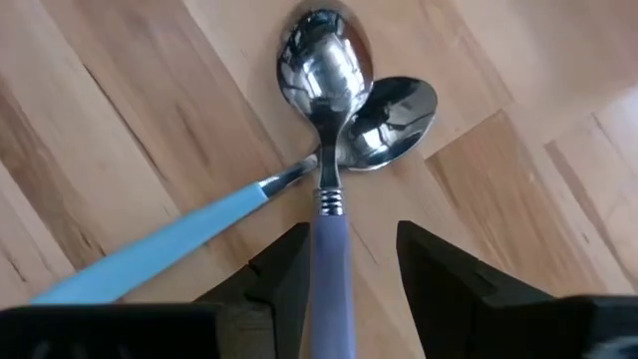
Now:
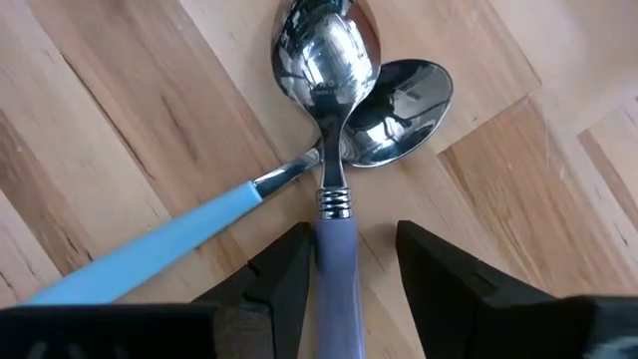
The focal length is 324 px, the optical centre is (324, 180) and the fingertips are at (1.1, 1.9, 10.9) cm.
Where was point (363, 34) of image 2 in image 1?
[356, 52]
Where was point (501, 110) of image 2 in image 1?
[480, 122]
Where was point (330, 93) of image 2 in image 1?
[327, 103]
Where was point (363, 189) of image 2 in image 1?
[358, 191]
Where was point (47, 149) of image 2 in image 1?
[66, 151]
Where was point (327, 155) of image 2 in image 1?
[324, 158]
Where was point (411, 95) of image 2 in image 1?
[404, 105]
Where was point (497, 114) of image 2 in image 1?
[476, 125]
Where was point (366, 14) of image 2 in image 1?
[359, 34]
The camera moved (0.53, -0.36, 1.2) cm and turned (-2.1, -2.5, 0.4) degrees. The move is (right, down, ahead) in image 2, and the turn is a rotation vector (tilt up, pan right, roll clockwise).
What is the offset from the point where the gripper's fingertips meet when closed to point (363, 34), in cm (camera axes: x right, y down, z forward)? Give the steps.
Same point in image 1: (356, 52)
Lens distortion: small
Corrected for the turn = (356, 52) rotated by (2.1, 2.5, -0.4) degrees = (370, 37)
Parallax in x = 370 - 363 = 7 px, too small to triangulate
Depth: about 9.7 cm
Right of the camera = (x - centre x) * depth / focal length = (363 - 324) * 9.7 / 324 = 1.2 cm
Down from the camera = (y - centre y) * depth / focal length = (34 - 180) * 9.7 / 324 = -4.4 cm
Offset = (right, down, depth) - fingertips = (1.2, -4.4, 9.7) - (1.1, 1.9, 10.9) = (0.1, -6.3, -1.2) cm
Between the fingers? no
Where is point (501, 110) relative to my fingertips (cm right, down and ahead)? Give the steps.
Same point in image 1: (480, 122)
Lens distortion: small
Corrected for the turn = (480, 122) rotated by (2.1, 2.5, -0.4) degrees = (499, 107)
Parallax in y = 107 - 110 = -3 px, too small to triangulate
Depth: about 11.1 cm
Right of the camera = (x - centre x) * depth / focal length = (501 - 324) * 11.1 / 324 = 6.1 cm
Down from the camera = (y - centre y) * depth / focal length = (110 - 180) * 11.1 / 324 = -2.4 cm
Offset = (right, down, depth) - fingertips = (6.1, -2.4, 11.1) - (1.1, 1.9, 10.9) = (5.0, -4.3, 0.2) cm
Between the fingers? no
